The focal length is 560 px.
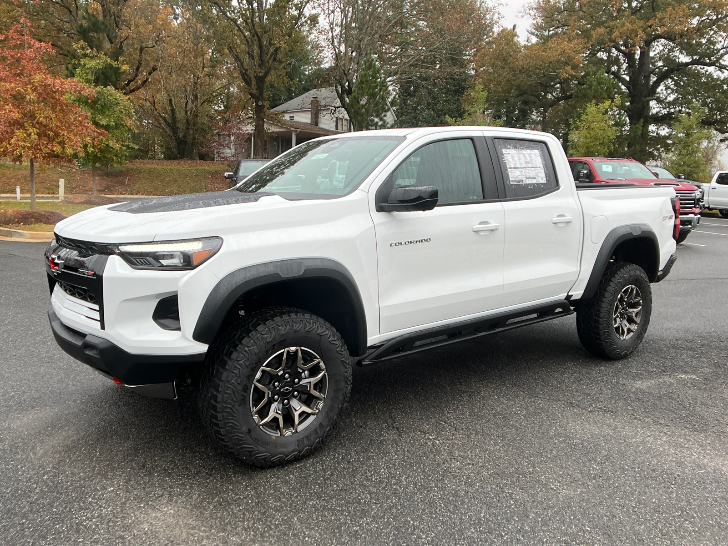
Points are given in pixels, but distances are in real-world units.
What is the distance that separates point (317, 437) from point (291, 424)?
6.6 inches

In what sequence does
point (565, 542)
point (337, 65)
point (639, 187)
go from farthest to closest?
point (337, 65) → point (639, 187) → point (565, 542)

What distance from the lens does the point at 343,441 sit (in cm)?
341

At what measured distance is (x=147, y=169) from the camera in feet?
94.3

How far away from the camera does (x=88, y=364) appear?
9.37 feet

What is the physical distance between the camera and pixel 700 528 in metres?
2.61

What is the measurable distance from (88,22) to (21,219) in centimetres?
1553

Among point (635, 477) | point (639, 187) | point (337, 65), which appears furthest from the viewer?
point (337, 65)

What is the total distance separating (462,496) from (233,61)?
3426 cm

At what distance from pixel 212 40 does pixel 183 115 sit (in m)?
6.81

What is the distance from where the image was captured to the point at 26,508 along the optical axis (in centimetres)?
268

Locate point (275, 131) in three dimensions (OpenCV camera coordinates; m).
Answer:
(-6.73, -10.79, 42.62)

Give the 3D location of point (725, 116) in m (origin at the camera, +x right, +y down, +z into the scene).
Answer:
(20.68, -8.97, 31.92)

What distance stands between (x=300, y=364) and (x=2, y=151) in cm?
1255

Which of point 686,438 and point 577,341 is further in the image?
point 577,341

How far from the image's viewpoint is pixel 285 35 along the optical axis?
86.2 ft

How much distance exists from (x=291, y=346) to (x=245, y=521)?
0.88 metres

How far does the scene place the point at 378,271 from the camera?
3.33 m

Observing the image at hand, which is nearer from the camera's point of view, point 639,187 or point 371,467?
point 371,467

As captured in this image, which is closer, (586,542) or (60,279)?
(586,542)

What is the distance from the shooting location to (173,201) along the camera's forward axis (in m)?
3.40

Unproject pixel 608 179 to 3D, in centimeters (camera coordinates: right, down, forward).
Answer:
(588, -226, 1342)

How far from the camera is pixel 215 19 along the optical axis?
1036 inches
